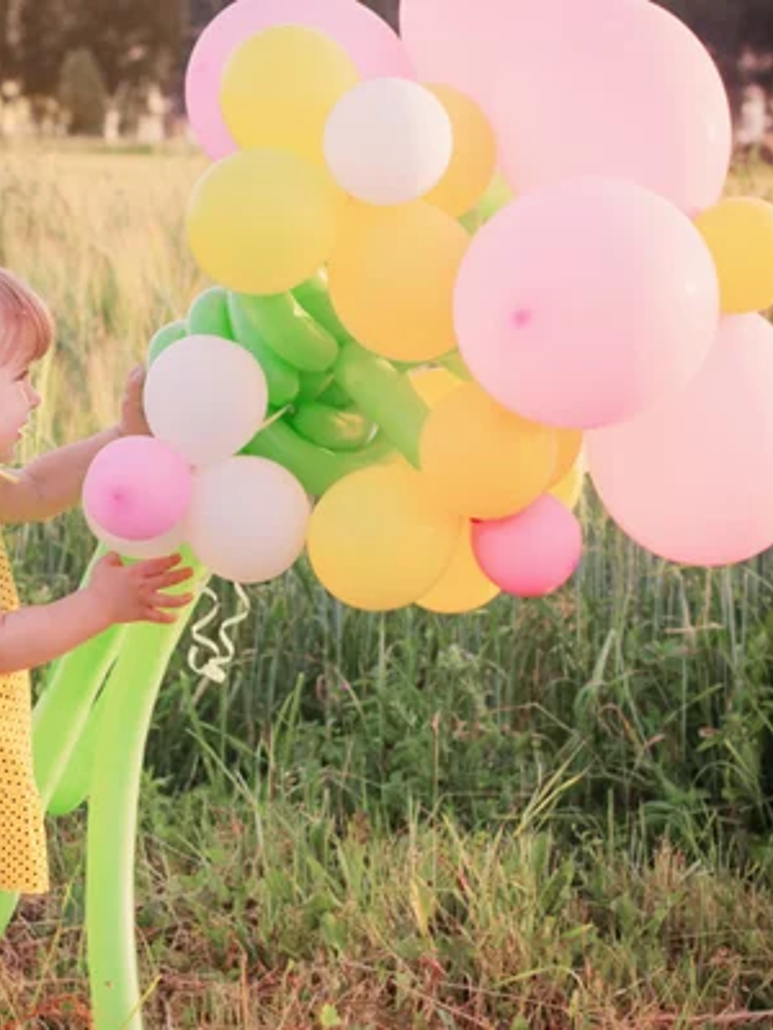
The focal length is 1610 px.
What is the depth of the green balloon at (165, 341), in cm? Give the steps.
Edges: (146, 355), (186, 323)
Real span ≈ 5.7 cm
Apparent span = √((186 − 146)² + (355 − 323)²) = 51 px
Depth = focal length × real span ÷ apparent span = 1610 × 5.7 ÷ 51 = 179.9 cm
